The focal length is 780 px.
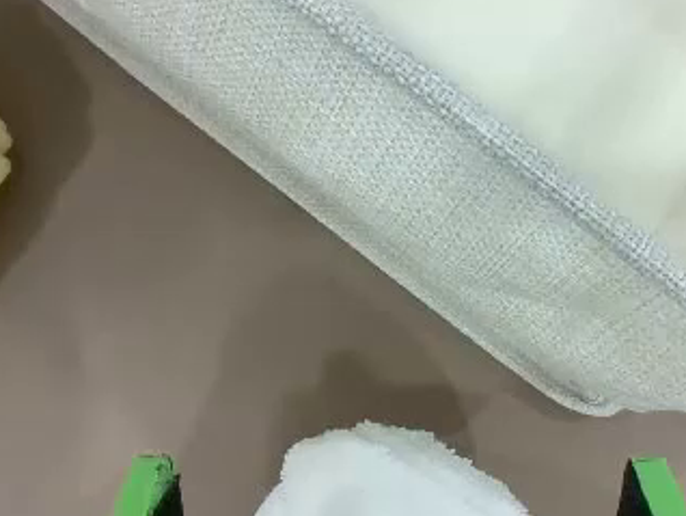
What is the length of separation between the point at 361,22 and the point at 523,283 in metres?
0.08

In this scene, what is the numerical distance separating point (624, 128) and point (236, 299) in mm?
146

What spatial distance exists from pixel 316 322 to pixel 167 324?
0.05m

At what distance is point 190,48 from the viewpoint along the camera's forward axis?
18.2cm

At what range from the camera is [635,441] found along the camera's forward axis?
248 mm

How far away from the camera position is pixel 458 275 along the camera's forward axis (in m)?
0.20

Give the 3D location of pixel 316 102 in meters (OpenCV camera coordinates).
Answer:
(-0.006, -0.032, 0.161)

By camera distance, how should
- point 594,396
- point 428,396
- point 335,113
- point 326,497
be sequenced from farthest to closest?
point 428,396 → point 594,396 → point 326,497 → point 335,113

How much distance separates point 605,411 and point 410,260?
8.9cm

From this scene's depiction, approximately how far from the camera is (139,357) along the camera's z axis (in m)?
0.24

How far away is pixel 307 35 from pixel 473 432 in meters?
0.15

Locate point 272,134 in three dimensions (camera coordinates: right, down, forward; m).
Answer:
(-0.018, -0.032, 0.201)

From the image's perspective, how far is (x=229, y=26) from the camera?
0.16 metres

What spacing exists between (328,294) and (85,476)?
3.83 inches

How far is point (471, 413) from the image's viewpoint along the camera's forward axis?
24.5cm

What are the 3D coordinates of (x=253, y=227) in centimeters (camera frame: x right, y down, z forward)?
(-2.8, -0.9, 24.6)

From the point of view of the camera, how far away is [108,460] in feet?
0.77

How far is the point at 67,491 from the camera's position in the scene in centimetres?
23.1

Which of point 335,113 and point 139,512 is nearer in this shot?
point 139,512

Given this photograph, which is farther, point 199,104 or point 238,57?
point 199,104

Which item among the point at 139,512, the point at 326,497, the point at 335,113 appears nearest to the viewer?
the point at 139,512

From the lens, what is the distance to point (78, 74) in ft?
0.81

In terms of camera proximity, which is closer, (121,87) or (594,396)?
(594,396)
